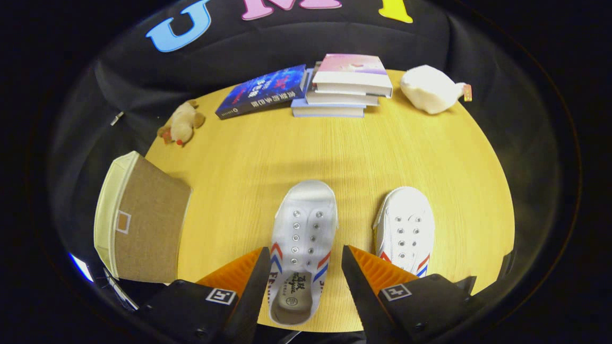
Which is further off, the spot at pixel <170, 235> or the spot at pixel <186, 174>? The spot at pixel <186, 174>
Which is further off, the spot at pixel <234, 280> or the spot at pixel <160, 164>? The spot at pixel <160, 164>
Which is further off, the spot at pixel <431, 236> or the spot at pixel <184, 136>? The spot at pixel <184, 136>
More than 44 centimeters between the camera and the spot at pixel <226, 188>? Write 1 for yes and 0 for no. 0
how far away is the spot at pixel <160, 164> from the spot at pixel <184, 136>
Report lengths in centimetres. Around 15.5 centimeters
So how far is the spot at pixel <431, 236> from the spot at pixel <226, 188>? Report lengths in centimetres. Around 36.3 centimeters
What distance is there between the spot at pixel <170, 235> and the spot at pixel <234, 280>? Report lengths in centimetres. Around 30.1 centimeters
